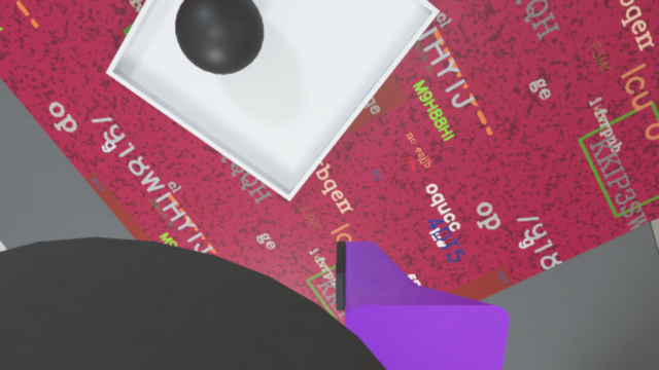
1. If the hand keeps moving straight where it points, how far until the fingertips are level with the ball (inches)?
8.2
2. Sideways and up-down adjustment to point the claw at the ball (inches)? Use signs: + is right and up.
-2.0, +1.2
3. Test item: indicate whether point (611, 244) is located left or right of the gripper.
right
